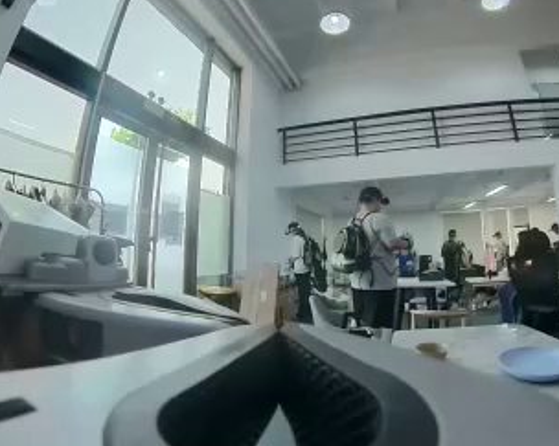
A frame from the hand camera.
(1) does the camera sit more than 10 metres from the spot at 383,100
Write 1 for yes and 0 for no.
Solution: 0
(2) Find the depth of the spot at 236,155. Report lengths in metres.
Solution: 4.618 metres
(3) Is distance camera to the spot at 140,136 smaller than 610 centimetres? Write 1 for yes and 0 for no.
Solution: 1
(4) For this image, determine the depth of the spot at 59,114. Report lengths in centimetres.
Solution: 209.5 centimetres
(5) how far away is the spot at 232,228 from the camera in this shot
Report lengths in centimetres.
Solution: 454.2 centimetres
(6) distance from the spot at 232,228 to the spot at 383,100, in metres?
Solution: 3.817 metres
